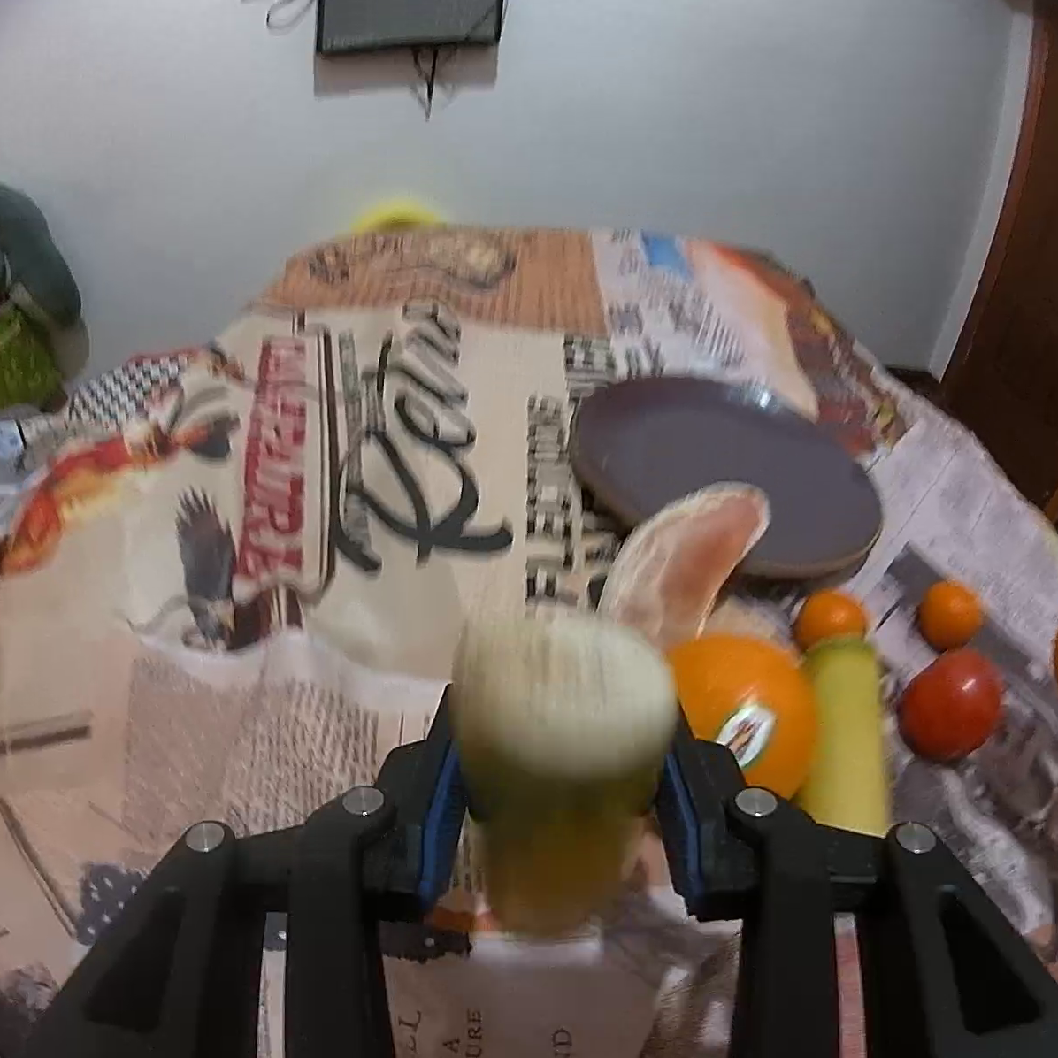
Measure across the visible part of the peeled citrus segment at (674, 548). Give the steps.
True size ≈ 4.3 cm
Opposite edges: (640, 526), (726, 581)
Size in pixels = √((726 − 640)² + (581 − 526)²) = 102 px
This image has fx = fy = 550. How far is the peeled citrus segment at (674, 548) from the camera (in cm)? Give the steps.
Depth = focal length × true size / size in pixels = 550 × 4.3 / 102 = 23.2 cm
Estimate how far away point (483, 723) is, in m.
0.08
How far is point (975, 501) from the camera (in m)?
0.34
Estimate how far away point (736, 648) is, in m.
0.16
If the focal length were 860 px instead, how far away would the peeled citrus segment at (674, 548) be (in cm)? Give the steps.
Depth = focal length × true size / size in pixels = 860 × 4.3 / 102 = 36.3 cm
